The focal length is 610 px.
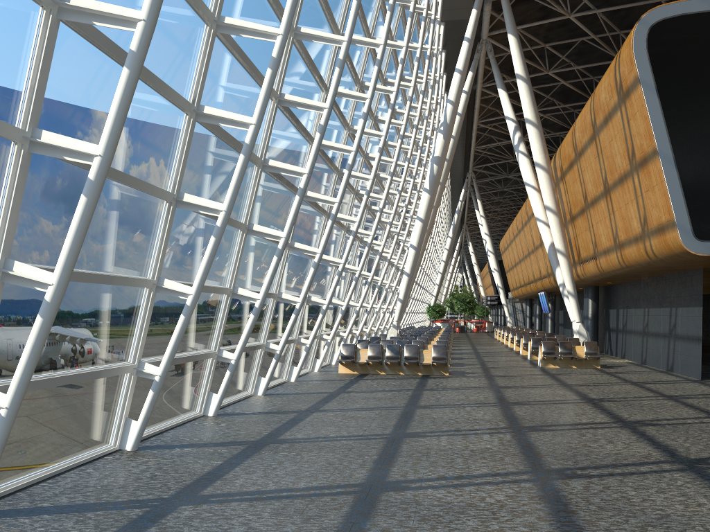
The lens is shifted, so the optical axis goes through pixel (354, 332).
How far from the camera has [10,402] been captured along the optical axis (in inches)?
203

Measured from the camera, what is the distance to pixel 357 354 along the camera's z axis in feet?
60.1

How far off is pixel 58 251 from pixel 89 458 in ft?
8.95

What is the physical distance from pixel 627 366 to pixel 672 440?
43.3 feet

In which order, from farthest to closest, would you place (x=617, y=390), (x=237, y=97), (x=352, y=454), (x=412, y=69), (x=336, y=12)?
(x=412, y=69) → (x=617, y=390) → (x=336, y=12) → (x=237, y=97) → (x=352, y=454)

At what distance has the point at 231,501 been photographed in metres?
5.81

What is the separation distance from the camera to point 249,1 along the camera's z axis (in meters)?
8.51

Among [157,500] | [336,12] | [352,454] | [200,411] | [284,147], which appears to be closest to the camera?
[157,500]

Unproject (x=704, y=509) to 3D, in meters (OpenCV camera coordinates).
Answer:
(3.20, 1.62, 5.60)

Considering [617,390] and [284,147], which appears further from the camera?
[617,390]

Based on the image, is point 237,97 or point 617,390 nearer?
point 237,97

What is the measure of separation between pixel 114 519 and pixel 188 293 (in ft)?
10.6

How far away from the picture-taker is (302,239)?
14223 millimetres

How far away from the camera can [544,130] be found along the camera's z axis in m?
50.7

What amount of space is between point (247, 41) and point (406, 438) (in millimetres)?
6123

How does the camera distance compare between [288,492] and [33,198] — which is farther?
[288,492]

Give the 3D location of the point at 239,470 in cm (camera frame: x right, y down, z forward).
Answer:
(-132, 157, 697)

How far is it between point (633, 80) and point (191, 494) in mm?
12985

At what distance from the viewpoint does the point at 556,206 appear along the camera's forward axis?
23.5 m

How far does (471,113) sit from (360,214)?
2691 cm

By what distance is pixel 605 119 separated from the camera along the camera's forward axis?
52.8 ft

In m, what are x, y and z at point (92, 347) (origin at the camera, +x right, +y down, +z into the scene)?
(-2.98, 0.17, 6.95)

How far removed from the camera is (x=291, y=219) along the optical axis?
10243mm
